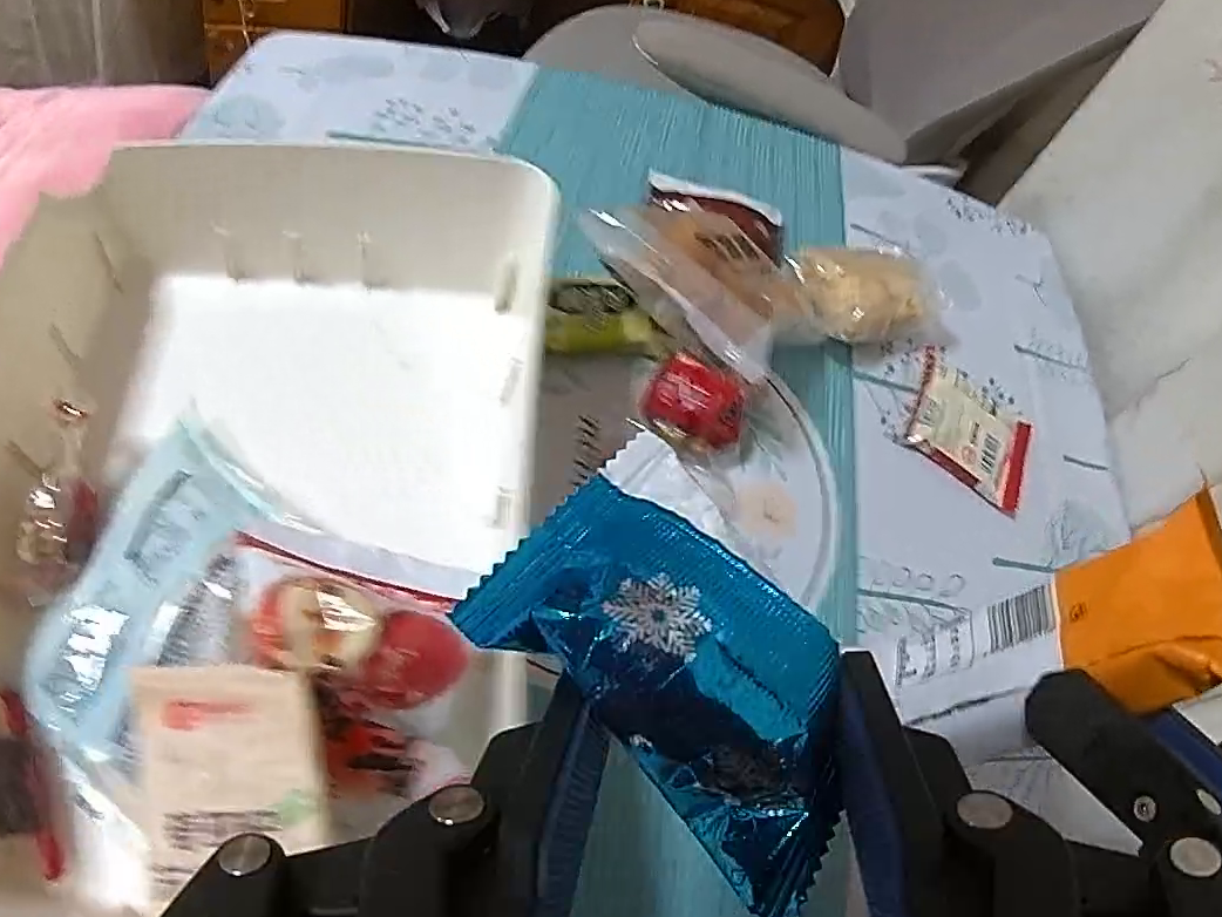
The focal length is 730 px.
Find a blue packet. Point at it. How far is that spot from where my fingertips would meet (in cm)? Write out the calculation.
Where the fingertips would meet: at (709, 681), depth ≈ 13.1 cm
Blue packet: at (691, 657), depth ≈ 10.8 cm
Forward = object depth - fingertip depth = 10.8 - 13.1 = -2.3 cm
Right of the fingertips ≈ -0.3 cm
Down from the fingertips ≈ -1.0 cm
Distance = √(forward² + right² + down²) = √((-2.3)² + (-0.3)² + (-1.0)²) = 2.5 cm
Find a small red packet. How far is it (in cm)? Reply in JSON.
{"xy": [958, 423], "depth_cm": 38.9}
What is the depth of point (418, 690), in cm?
20.7
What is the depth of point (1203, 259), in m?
0.404
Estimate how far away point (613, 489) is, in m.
0.120
